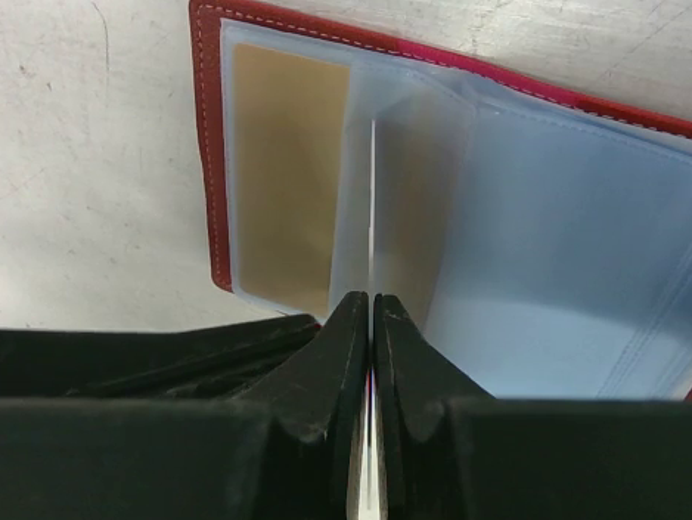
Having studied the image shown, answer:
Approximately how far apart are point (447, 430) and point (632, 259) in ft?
0.38

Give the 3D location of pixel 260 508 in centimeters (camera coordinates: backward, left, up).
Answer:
(-3.9, 0.6, -1.6)

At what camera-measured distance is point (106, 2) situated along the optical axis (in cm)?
16.8

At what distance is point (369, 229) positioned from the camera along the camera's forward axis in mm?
169

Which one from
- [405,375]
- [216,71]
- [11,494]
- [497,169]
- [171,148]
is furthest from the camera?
[171,148]

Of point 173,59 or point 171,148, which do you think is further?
point 171,148

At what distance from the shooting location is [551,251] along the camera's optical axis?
0.477 ft

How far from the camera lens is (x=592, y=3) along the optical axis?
111 mm

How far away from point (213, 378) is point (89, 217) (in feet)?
0.43

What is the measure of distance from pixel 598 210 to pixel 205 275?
144 millimetres

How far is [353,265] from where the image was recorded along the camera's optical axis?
0.590 feet

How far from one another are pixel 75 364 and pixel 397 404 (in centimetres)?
7.5

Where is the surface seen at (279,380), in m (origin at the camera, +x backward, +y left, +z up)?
(-0.090, 0.010, -0.018)

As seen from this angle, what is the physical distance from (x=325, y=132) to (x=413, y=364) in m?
0.08

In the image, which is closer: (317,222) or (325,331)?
(325,331)

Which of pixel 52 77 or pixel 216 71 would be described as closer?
pixel 216 71

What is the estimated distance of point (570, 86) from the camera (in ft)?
0.40

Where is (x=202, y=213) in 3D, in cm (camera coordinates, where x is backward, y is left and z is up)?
(-20.2, 4.9, 1.6)

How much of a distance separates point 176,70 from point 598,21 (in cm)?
11.7

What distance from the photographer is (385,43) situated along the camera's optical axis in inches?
5.35

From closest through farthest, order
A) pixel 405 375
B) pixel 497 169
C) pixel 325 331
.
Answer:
pixel 405 375 < pixel 325 331 < pixel 497 169

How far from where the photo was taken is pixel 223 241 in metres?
0.20

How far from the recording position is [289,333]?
0.15 meters
